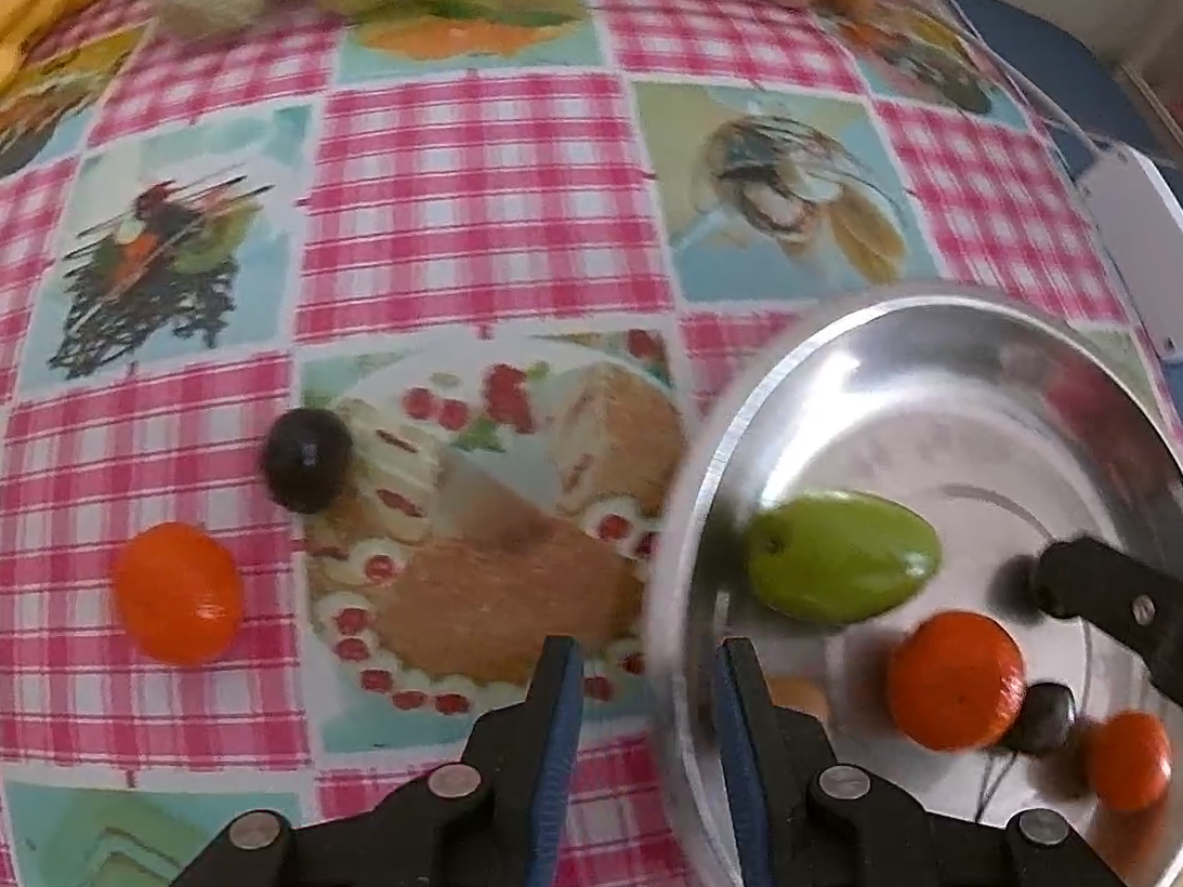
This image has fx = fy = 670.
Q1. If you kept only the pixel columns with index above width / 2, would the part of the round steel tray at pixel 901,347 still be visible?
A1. yes

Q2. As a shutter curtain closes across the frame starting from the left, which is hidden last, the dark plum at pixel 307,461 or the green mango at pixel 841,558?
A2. the green mango

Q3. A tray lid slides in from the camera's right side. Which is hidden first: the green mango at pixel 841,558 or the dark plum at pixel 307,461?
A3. the green mango

